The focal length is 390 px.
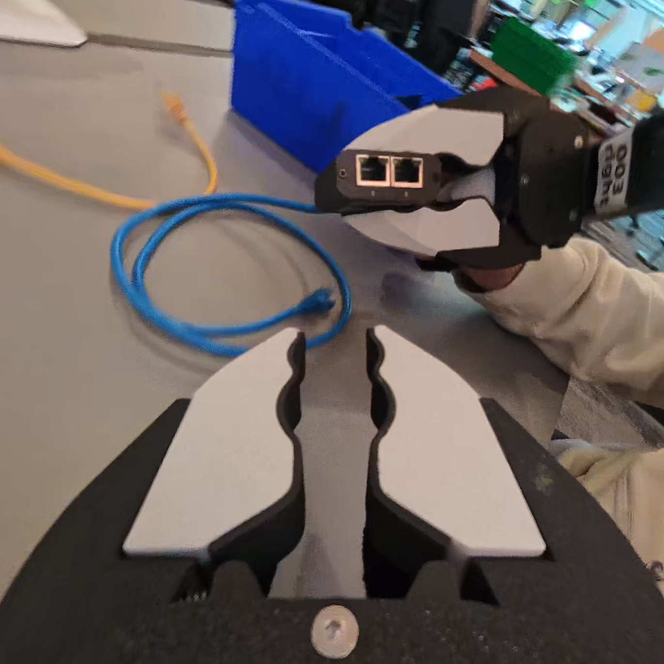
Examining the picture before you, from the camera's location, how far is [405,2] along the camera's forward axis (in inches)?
128.15

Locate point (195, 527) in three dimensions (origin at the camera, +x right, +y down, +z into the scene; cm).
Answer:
(-2.3, 3.3, 6.3)

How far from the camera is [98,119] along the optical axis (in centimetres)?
34.4

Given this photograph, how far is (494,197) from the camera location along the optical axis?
24.4 cm

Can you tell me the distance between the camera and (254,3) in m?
0.413

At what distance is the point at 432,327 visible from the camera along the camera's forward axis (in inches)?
13.12

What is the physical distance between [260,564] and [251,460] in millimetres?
19

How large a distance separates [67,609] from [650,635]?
8.0 cm

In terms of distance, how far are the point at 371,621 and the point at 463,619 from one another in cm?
1.2

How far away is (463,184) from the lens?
0.251m

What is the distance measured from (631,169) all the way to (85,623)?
0.885 feet

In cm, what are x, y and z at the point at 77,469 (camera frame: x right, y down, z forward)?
(-10.8, 5.9, 16.4)

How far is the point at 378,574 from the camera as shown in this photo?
0.585 ft

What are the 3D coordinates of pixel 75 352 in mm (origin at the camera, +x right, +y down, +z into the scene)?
(-129, 12, 199)

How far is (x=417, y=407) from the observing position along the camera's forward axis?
0.090 m

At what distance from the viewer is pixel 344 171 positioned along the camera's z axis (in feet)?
0.603
